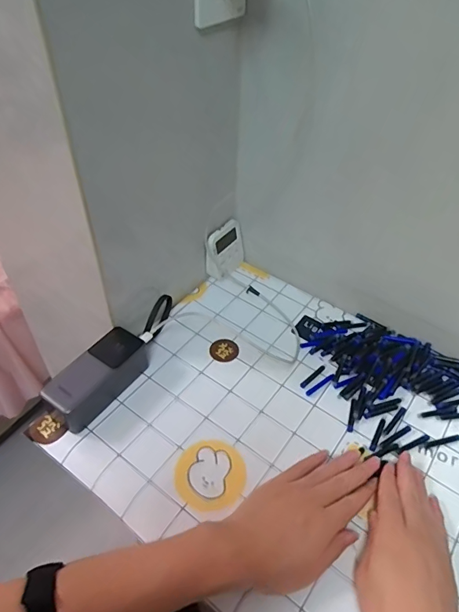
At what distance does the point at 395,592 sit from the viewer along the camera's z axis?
1.186ft

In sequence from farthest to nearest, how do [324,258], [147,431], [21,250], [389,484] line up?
[21,250] > [324,258] > [147,431] > [389,484]

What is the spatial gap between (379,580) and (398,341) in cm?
32.5

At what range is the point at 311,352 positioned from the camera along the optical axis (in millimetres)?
613

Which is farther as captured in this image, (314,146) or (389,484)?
(314,146)

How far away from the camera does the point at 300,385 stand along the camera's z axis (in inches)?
22.65

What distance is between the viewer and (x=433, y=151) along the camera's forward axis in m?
0.484

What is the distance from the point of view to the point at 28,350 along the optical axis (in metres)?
1.008

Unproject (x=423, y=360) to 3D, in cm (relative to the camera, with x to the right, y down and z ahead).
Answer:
(26.5, 7.5, 59.8)

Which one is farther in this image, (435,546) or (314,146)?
(314,146)

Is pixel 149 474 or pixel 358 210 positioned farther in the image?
pixel 358 210

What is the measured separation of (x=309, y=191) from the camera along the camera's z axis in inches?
23.81

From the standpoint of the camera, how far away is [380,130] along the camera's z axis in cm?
50.5

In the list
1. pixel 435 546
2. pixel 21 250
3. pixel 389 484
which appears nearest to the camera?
pixel 435 546

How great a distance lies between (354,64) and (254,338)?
1.187ft

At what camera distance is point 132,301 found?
627mm

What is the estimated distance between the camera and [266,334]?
0.640m

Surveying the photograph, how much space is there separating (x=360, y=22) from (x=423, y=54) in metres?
0.072

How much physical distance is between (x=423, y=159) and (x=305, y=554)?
433 mm

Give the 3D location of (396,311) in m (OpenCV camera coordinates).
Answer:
(0.246, 0.008, 0.645)

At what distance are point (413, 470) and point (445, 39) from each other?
1.448 ft

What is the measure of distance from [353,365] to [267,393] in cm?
12.5

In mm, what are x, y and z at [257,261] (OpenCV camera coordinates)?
(47, -77, 752)
